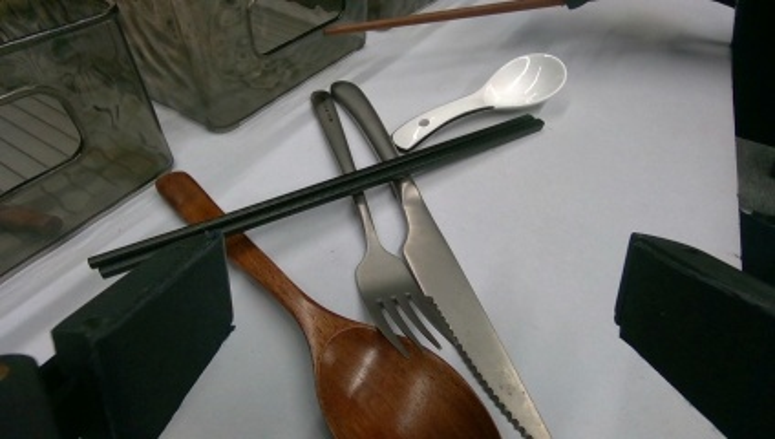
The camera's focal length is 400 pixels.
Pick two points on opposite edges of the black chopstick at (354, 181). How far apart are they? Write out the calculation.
True span ~ 23.5 cm
Edges: (94, 268), (540, 120)
Span in pixels = sqrt((540 - 94)**2 + (268 - 120)**2) = 470 px
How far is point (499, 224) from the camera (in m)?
0.19
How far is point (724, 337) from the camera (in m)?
0.06
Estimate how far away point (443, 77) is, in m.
0.28
